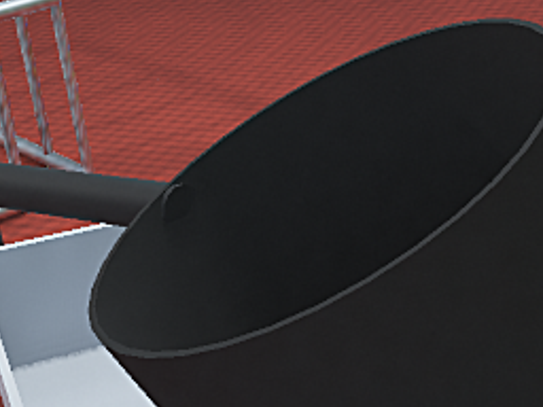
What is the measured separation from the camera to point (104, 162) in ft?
3.334

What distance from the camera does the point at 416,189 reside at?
1.935 feet

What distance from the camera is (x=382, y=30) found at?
1246 millimetres

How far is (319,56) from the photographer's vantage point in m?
1.195
